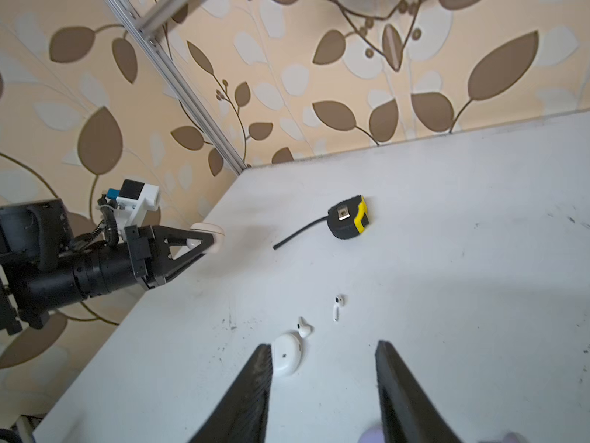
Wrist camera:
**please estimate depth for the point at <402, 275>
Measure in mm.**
329 millimetres

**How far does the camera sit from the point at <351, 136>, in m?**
0.617 metres

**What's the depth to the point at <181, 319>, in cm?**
51.6 centimetres

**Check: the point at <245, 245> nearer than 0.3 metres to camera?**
Nope

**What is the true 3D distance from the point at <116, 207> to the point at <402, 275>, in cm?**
40.7 centimetres

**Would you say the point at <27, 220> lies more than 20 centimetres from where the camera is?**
Yep

